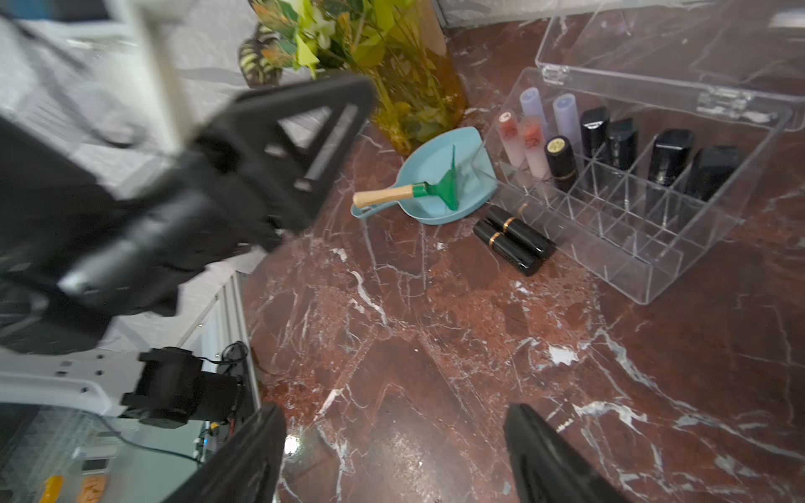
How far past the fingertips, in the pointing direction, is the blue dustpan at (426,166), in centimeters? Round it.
39 cm
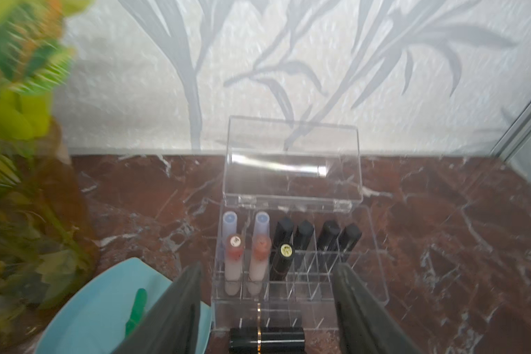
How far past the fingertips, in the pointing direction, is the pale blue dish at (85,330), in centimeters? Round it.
7 cm
